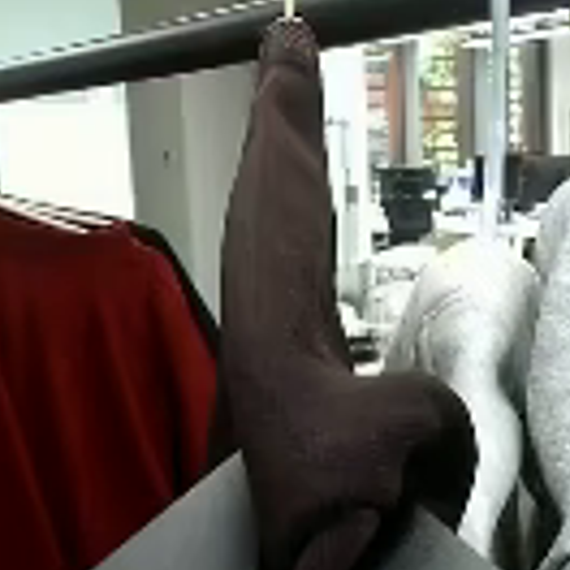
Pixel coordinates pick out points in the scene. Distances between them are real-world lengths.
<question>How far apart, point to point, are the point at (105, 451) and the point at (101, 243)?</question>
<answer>The distance is about 8.3 inches.</answer>
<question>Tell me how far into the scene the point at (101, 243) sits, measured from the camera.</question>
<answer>Around 40.2 inches.</answer>
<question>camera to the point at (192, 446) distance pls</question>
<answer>It's 41.8 inches away.</answer>
